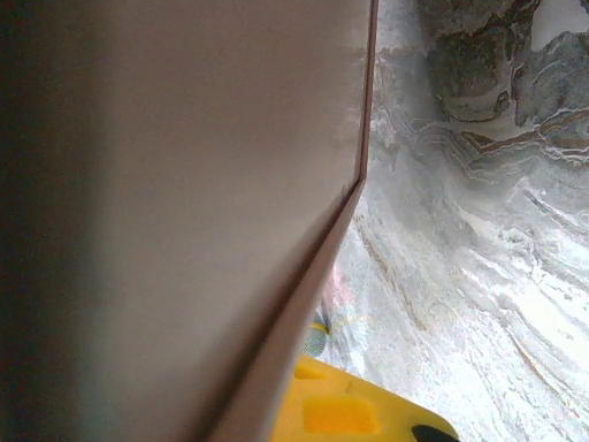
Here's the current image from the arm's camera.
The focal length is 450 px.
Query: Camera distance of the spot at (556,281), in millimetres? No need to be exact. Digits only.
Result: 146
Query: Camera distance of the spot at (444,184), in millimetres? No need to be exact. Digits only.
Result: 207
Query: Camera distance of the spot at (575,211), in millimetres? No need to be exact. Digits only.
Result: 134
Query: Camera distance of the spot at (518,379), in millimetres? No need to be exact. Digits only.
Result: 171
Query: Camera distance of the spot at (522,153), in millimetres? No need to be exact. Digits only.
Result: 152
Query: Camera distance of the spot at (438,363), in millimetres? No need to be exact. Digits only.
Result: 236
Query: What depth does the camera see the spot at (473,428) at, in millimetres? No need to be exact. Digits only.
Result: 208
